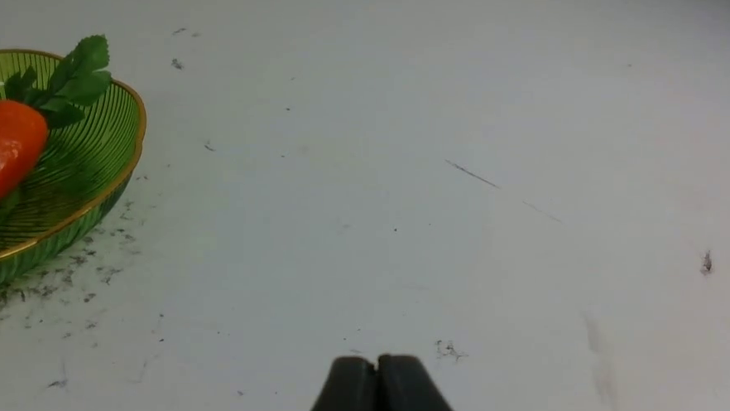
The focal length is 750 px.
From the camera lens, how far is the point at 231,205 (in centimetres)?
42.0

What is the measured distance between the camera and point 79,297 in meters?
0.35

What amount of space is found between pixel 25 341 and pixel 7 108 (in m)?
0.14

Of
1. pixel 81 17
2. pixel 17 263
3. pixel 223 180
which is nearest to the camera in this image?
pixel 17 263

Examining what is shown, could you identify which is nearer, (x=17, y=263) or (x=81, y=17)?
(x=17, y=263)

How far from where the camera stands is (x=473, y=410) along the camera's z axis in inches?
11.95

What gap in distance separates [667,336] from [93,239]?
0.938 ft

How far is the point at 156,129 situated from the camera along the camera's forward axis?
493 mm

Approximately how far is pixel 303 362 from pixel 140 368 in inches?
2.71

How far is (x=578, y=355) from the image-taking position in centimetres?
33.3

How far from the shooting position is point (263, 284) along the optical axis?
1.196 feet

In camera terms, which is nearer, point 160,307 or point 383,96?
point 160,307

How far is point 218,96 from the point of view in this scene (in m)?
0.54

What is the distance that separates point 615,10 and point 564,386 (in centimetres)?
50.2

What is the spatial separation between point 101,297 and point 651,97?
413 millimetres

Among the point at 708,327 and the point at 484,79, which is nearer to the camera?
the point at 708,327

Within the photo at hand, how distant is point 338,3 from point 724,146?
0.36 metres

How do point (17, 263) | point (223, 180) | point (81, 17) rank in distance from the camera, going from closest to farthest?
point (17, 263) → point (223, 180) → point (81, 17)

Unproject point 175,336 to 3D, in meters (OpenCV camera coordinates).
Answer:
(-0.084, 0.058, 0.332)

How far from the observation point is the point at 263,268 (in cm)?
37.5

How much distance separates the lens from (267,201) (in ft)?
1.40

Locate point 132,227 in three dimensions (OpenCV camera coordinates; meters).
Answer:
(-0.124, 0.012, 0.400)

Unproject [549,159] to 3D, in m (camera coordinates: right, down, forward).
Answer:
(0.116, -0.029, 0.477)
